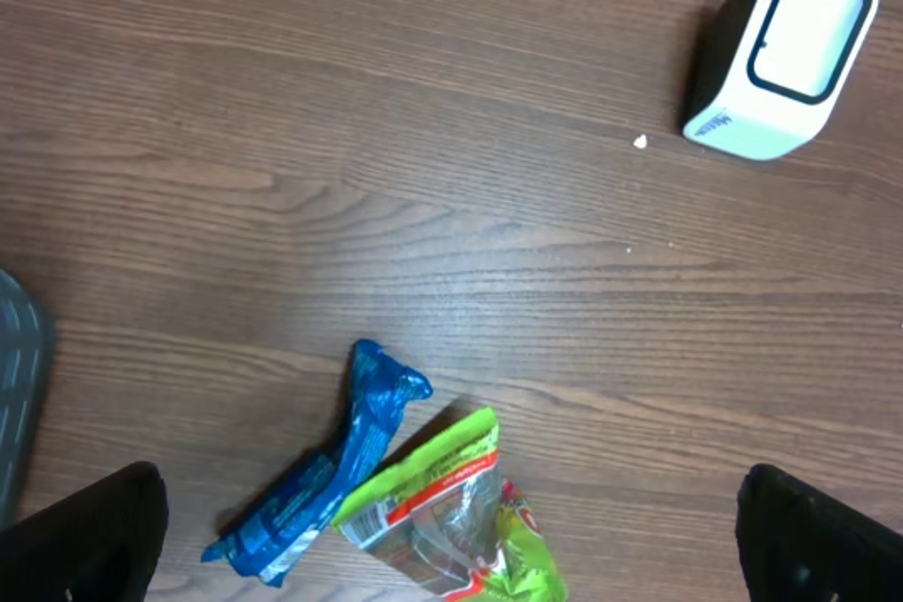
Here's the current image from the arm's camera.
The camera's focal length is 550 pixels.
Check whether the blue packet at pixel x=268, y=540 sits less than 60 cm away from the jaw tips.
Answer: Yes.
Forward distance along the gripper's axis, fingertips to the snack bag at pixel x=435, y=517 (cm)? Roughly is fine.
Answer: 18
